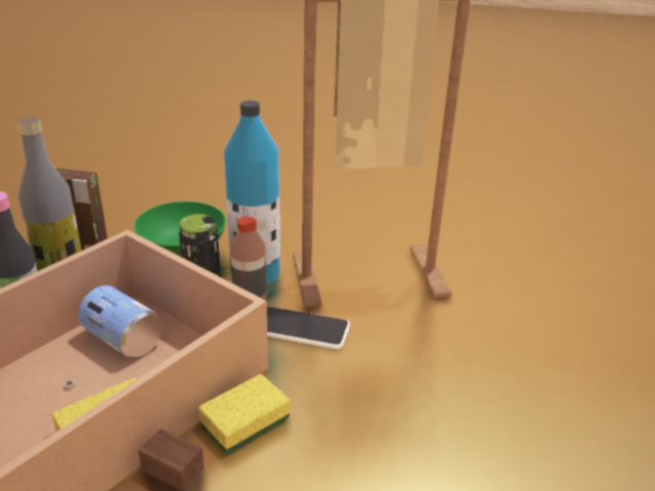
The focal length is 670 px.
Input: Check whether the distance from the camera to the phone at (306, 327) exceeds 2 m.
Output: No.
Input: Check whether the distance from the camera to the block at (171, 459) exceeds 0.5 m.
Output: Yes.
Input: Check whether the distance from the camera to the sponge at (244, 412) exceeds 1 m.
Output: No.
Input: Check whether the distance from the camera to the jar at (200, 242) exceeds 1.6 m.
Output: No.
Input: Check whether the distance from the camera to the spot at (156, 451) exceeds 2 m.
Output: No.
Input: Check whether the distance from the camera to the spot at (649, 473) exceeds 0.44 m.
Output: Yes.
